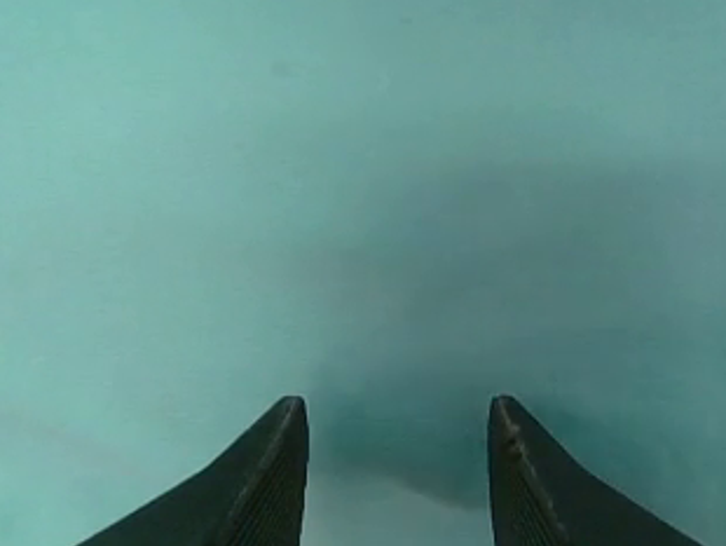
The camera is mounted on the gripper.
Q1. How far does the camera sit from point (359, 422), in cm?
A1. roughly 17.6 centimetres

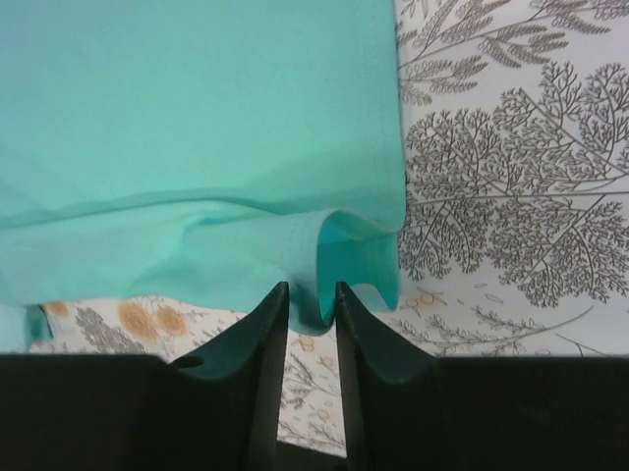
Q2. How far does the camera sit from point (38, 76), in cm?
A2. roughly 24.3 centimetres

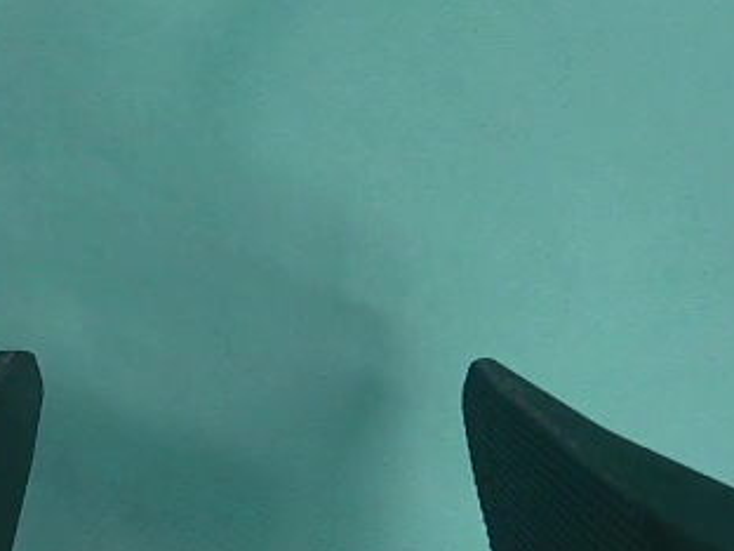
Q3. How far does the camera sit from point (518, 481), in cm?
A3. roughly 12.1 centimetres

